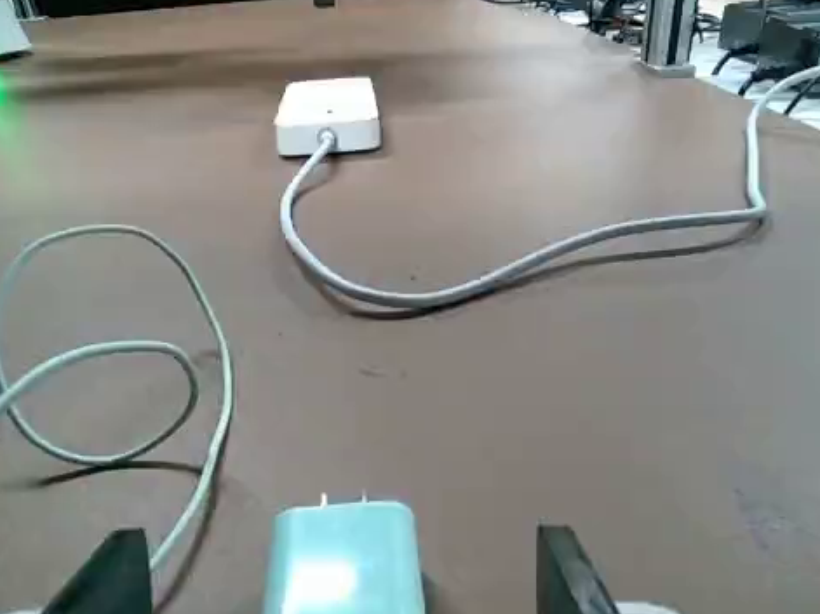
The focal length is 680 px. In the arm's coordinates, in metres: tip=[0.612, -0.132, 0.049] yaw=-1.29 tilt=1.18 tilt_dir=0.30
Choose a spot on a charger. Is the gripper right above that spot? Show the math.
Charger: at (347, 600)
Spot straight below the gripper: (356, 596)
Offset right in the picture ≈ -0.002 m
Offset up in the picture ≈ -0.002 m
Picture right, in the arm's axes = (cos(yaw), sin(yaw)) = (cos(-1.29), sin(-1.29)) = (0.277, -0.961)
Picture up, in the arm's axes = (-sin(yaw), cos(yaw)) = (0.961, 0.277)
Move = offset right × picture right + offset up × picture up = -0.002 × (0.277, -0.961) + (-0.002) × (0.961, 0.277) = (-0.002, 0.001) m
Target = tip + move = (0.612, -0.132) + (-0.002, 0.001) = (0.610, -0.131) m
Distance to move = √((-0.002)² + 0.001²) = 0.002 m
Lined up (within 0.02 m)? 0.002 < 0.02, so yes
